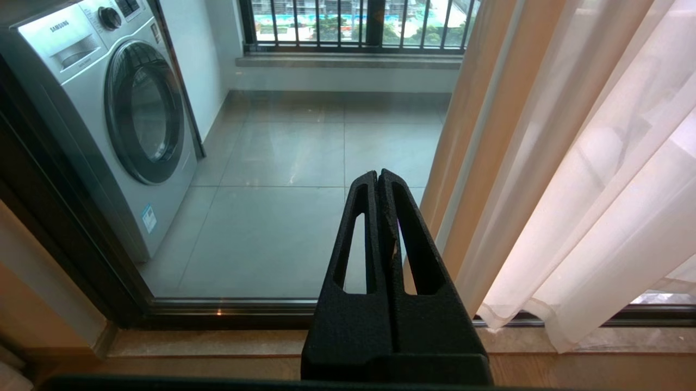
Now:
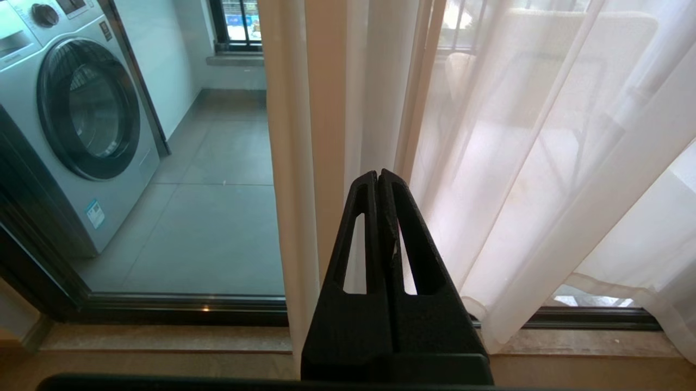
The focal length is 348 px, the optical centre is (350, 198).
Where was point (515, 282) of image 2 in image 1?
[590, 280]
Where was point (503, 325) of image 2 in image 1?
[573, 324]
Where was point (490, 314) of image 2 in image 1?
[556, 313]
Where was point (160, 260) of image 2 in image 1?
[211, 264]
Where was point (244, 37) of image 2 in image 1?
[273, 37]
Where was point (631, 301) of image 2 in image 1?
[692, 296]
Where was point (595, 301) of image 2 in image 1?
[656, 297]
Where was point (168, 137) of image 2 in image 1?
[204, 139]
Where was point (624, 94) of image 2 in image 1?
out of view
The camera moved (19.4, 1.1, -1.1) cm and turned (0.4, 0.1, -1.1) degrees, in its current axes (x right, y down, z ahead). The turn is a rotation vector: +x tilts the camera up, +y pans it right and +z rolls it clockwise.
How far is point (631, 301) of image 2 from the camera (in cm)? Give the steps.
In image 1: (692, 296)
Lens distortion: small
With the camera's turn undone = (692, 296) rotated by (-0.4, -0.1, 1.1) degrees = (690, 305)
Parallax in x = 690 - 631 = 59 px
Pixels from centre = 690 - 350 = 340 px
Depth = (focal length * move right - pixels from centre * move ahead) / parallax = (348 * 19.4 - 340 * (-1.1)) / 59 = (6751.2 - (-374)) / 59 = 7125.2 / 59 = 120.8 cm
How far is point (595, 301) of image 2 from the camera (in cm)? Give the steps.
In image 1: (656, 297)
Lens distortion: small
With the camera's turn undone = (656, 297) rotated by (-0.4, -0.1, 1.1) degrees = (654, 305)
Parallax in x = 654 - 595 = 59 px
Pixels from centre = 654 - 350 = 304 px
Depth = (focal length * move right - pixels from centre * move ahead) / parallax = (348 * 19.4 - 304 * (-1.1)) / 59 = (6751.2 - (-334.4)) / 59 = 7085.6 / 59 = 120.1 cm
